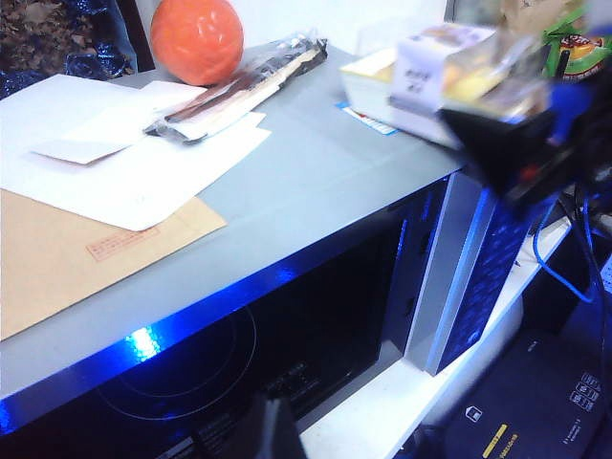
Prompt: Starting from the current fingertip position, how should the arm move in the gripper frame to reach the orange ball at (196, 37) (centimeters)?
Response: 8 centimetres left, then 5 centimetres up, then 30 centimetres forward.

Prompt: Left of the end effector or right of it, where's the brown envelope at (68, 257)?
Response: Left.

Prompt: What lateral and vertical jog brings the TCP onto the line toward the dark wrapped packet at (239, 86) (centimeters)?
Response: 6 centimetres left, then 1 centimetre up.

Prompt: Forward distance along the approach axis, fingertips to the dark wrapped packet at (239, 86) (centimeters)?
Response: Approximately 31 centimetres.

